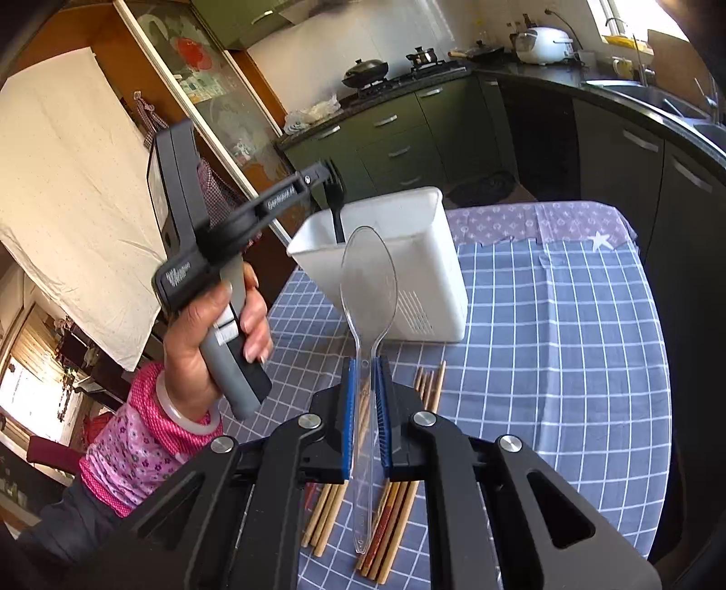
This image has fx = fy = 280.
Question: Estimate the real-world distance between pixel column 334, row 500 and pixel column 576, row 405. Measure in centimetres. Roughly is fine.
Answer: 25

Question: Is pixel column 539, row 365 less than 10 cm from the camera?
Answer: no

Question: the depth at pixel column 576, row 405, in centimetres? Roughly is fine.
Answer: 19

Question: Could you estimate how far pixel column 283, row 120 is from the camera, in centimetres? Roughly is fine.
Answer: 167

Question: From where the camera sits, does pixel column 331, row 528 lie nearer than pixel column 360, row 112?
Answer: yes

Question: Work out how far pixel column 588, row 312 is from the camera's viewpoint. Measure in centimetres. Roughly is fine.
Answer: 23

Question: Say the depth of pixel column 334, row 500. Measure in centimetres. Roughly is fine.
Answer: 23

